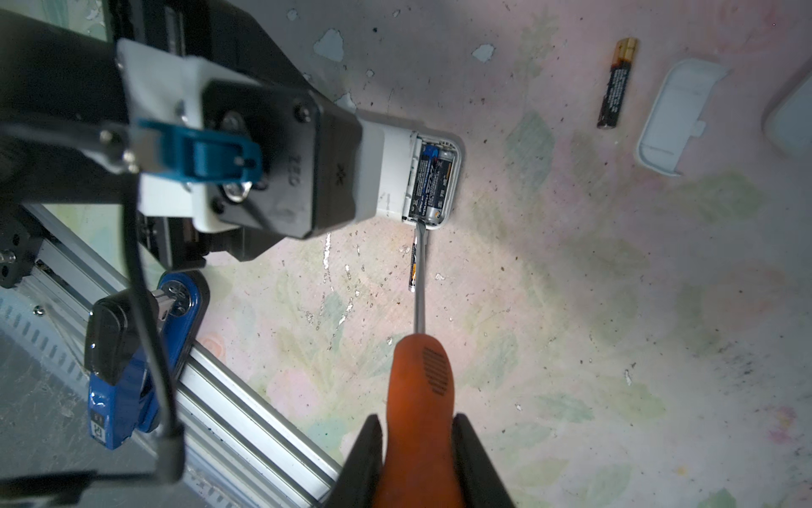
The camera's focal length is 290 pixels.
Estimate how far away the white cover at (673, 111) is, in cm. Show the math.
Actual size: about 3.1 cm
Opposite edges: (654, 103), (705, 125)
Apparent size = sqrt((705 - 654)^2 + (125 - 103)^2) = 56 px
Distance = focal length * actual size / apparent size = 290 * 3.1 / 56 = 16.1 cm
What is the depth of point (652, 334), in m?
0.198
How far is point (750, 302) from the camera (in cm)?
18.5
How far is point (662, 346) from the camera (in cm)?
19.8
